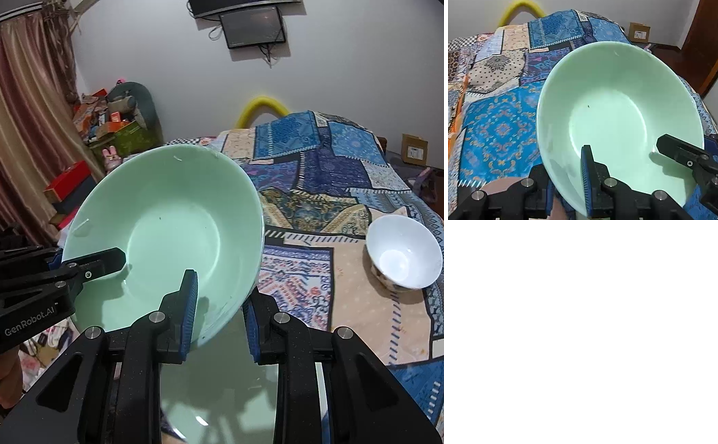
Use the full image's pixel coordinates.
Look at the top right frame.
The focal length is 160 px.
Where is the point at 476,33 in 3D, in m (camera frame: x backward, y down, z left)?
(-1.228, -0.756, 1.029)

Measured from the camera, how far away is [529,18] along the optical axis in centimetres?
131.9

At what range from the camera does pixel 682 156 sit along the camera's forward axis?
0.362 ft

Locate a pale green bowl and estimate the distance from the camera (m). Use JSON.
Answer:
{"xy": [617, 107], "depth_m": 0.157}

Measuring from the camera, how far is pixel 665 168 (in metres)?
0.14

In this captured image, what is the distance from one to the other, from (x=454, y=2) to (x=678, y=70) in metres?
2.56

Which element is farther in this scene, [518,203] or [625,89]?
[625,89]

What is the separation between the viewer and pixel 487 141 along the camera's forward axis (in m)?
0.29

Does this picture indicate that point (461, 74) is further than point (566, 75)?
Yes

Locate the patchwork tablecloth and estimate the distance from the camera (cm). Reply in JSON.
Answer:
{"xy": [500, 124], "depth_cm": 32.8}

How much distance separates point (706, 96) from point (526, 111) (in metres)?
1.53

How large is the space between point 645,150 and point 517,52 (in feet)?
2.17

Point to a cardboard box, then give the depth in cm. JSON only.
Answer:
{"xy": [639, 33], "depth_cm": 142.0}

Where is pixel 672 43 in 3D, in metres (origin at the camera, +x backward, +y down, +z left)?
(-2.023, -0.966, -1.336)

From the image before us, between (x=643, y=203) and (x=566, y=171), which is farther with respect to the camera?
(x=566, y=171)

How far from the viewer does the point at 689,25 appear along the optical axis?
1711mm

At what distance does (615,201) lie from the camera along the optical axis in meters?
0.07

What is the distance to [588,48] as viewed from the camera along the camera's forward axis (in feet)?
0.41

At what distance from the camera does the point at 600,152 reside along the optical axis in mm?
137

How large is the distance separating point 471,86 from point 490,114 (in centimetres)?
27.0
